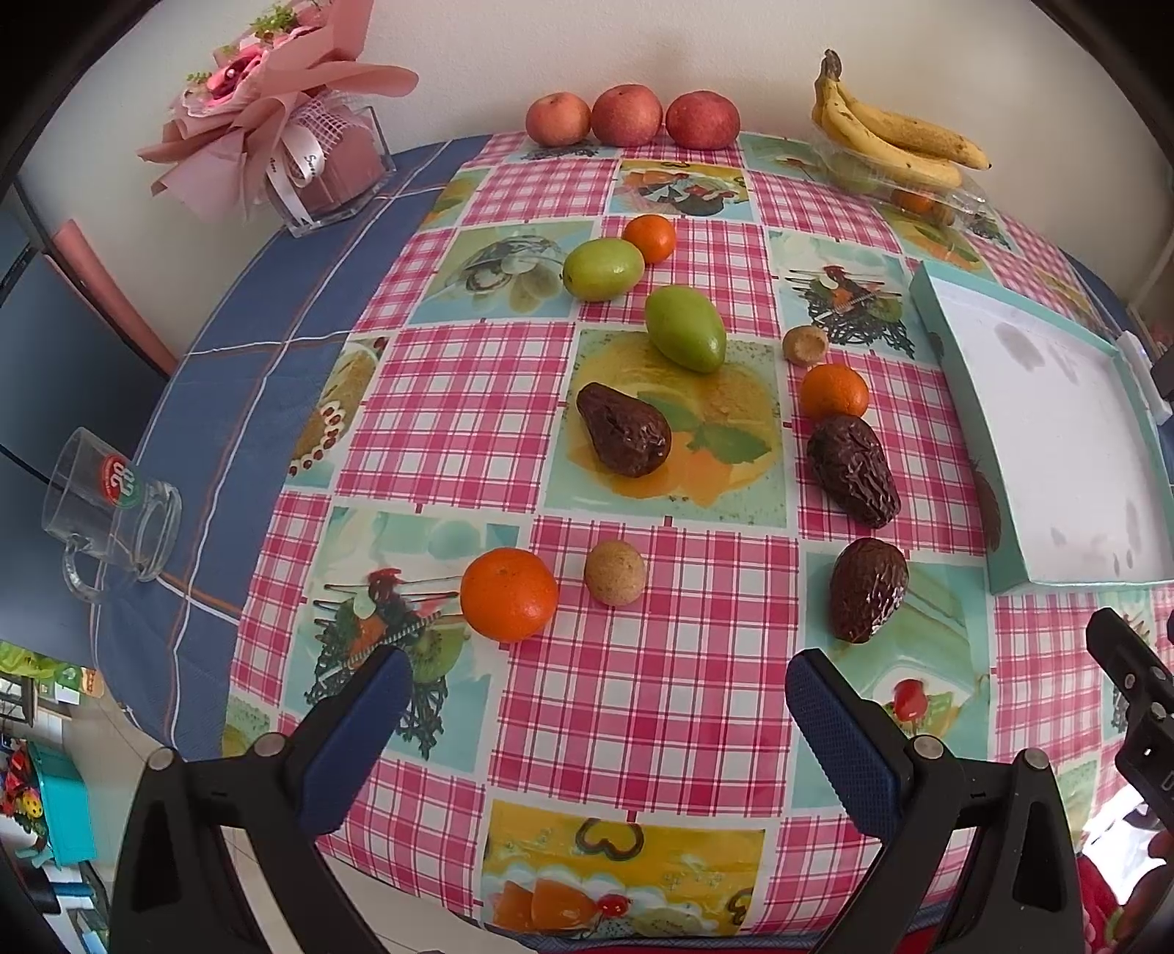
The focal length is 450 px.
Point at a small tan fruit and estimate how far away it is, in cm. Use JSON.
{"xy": [613, 571], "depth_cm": 16.9}
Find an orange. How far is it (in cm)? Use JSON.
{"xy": [507, 588], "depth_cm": 16.4}
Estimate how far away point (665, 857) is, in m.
0.14
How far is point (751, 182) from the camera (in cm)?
30.0
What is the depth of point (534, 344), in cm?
24.6
